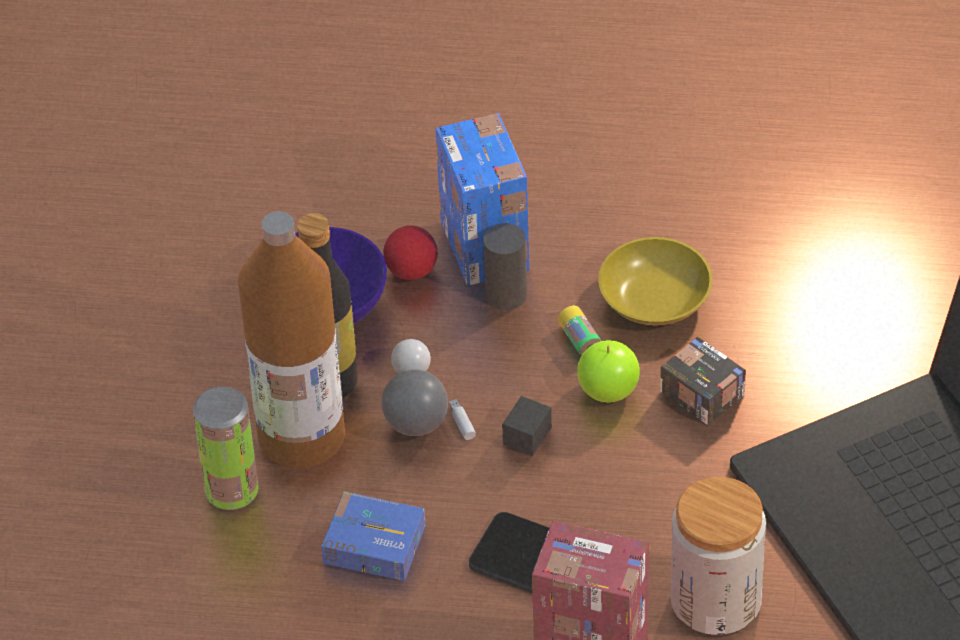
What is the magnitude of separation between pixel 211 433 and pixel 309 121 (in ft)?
1.825

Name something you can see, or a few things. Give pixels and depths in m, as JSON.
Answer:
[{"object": "bowl", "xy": [655, 280], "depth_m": 3.454}, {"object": "battery", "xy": [578, 328], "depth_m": 3.385}]

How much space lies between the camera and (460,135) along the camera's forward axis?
3408 millimetres

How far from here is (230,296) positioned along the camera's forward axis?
136.33 inches

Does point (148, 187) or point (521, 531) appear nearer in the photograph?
point (521, 531)

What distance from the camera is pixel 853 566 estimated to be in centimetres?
319.2

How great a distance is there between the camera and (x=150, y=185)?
3.572 metres

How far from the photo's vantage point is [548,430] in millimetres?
3326

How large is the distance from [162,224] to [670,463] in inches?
24.67

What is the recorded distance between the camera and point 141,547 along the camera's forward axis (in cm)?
324.9

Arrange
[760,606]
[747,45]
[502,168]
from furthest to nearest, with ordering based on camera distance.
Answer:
[747,45]
[502,168]
[760,606]

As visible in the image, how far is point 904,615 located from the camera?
3.152 meters

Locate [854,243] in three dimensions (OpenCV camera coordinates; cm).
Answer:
(39.3, -8.0, 348.5)

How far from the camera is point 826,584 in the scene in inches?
125.15

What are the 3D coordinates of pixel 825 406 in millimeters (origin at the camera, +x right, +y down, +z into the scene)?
(347, 87, 3340)

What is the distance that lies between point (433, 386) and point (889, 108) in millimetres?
657

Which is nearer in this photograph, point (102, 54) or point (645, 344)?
point (645, 344)

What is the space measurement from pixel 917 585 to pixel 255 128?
92.5cm
